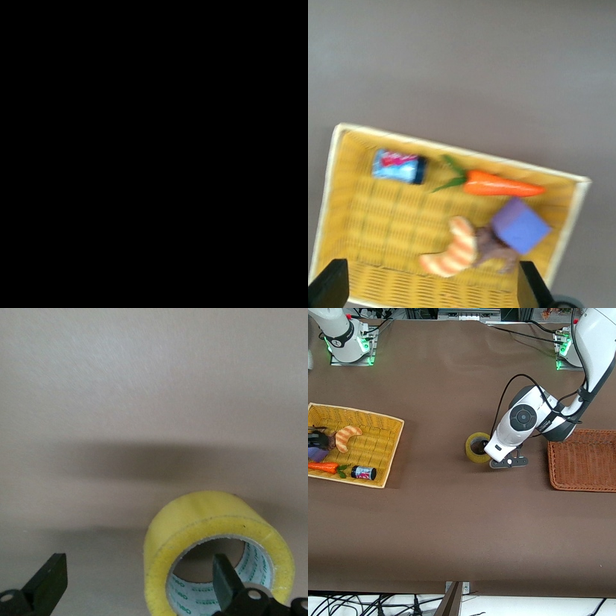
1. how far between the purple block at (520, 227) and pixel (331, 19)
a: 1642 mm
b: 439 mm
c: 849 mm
b: 439 mm
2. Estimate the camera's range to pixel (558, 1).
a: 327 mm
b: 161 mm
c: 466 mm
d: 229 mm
c: 466 mm
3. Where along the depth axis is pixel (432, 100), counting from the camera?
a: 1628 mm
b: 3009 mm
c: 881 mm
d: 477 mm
d: 477 mm
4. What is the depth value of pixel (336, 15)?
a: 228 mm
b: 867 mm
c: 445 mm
c: 445 mm
